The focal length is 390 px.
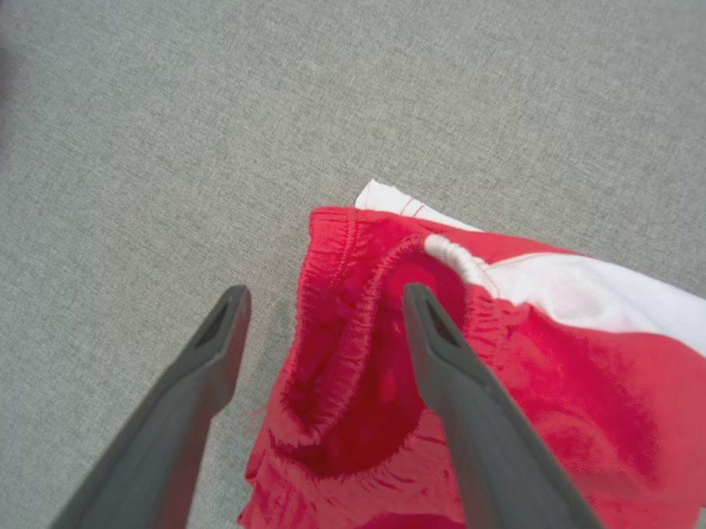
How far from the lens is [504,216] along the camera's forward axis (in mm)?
184

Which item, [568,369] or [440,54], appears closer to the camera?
[568,369]

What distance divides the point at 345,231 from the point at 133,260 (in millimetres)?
114

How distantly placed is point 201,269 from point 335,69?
0.397ft

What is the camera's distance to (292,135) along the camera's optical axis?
189 millimetres

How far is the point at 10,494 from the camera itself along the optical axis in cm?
18.1

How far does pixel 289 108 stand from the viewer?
191 mm

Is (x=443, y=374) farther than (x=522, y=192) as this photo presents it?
No

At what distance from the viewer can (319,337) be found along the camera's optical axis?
0.138 meters

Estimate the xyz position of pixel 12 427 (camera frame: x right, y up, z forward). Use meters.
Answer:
(-0.180, -0.087, 0.181)

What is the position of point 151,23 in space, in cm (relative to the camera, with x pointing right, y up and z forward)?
(-11.1, 13.4, 19.9)

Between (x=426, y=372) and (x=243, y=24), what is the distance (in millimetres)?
203

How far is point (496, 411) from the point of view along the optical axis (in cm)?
7.2

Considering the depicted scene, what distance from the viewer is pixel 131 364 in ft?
0.586

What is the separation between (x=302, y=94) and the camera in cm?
19.2

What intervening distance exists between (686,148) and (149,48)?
0.275 meters

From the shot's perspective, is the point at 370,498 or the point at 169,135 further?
the point at 169,135

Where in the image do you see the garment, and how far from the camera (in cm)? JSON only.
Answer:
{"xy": [537, 391], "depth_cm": 13.3}
